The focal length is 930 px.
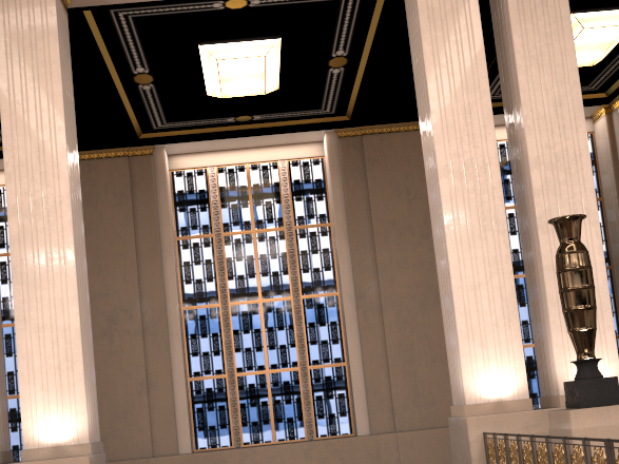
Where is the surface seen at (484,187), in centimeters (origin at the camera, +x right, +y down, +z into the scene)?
(194, -49, 1046)

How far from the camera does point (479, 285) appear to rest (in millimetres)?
10237

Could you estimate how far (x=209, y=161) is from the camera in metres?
17.9

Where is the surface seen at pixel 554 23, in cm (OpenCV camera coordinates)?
(278, -235, 1088)

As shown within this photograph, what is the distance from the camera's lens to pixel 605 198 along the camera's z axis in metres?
18.1

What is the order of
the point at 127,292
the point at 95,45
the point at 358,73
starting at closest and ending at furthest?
the point at 95,45, the point at 358,73, the point at 127,292

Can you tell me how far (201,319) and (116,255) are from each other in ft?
6.48

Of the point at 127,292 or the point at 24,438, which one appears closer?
the point at 24,438

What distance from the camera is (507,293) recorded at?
403 inches

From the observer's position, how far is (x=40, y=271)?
1002cm

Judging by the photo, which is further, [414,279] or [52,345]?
[414,279]

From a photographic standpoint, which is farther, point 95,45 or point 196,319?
point 196,319

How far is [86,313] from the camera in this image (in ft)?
34.2

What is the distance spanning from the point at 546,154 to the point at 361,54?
469 centimetres

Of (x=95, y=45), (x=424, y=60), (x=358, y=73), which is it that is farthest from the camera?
(x=358, y=73)

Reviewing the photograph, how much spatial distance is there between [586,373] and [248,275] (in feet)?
31.5

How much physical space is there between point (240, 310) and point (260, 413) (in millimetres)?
1972

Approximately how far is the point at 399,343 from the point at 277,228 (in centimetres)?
320

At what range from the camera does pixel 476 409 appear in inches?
391

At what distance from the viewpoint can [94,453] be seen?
9.79m

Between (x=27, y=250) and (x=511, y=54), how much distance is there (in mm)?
5880

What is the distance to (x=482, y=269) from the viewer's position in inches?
404

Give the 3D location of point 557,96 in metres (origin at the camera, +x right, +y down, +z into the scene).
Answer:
(2.79, -1.51, 10.71)
